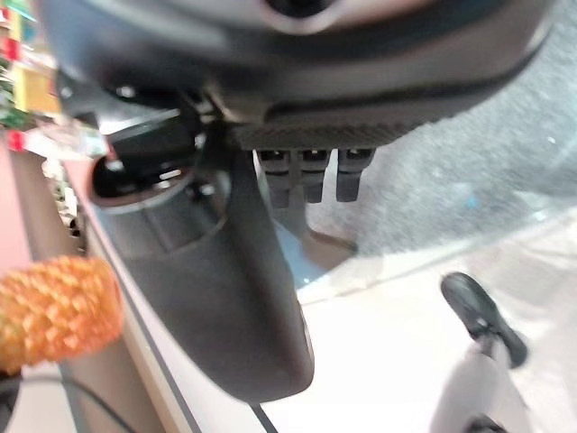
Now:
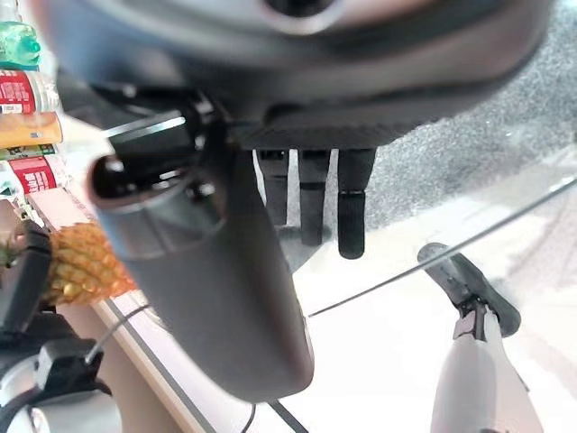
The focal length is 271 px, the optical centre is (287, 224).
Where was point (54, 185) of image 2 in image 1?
hidden
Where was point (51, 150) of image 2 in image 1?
hidden
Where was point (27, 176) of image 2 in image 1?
hidden
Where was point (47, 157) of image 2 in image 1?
hidden
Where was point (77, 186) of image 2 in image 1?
hidden
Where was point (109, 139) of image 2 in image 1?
on the gripper
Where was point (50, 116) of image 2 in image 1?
hidden
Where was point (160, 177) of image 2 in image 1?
on the gripper
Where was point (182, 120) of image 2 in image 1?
moved
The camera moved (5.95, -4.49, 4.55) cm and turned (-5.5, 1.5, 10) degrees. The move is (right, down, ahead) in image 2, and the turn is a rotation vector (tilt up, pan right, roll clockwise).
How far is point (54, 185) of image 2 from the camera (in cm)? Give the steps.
In image 1: hidden, so can't triangulate
Estimated depth ≈ 44.9 cm
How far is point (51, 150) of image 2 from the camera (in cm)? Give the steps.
In image 1: hidden, so can't triangulate
Estimated depth ≈ 44.0 cm
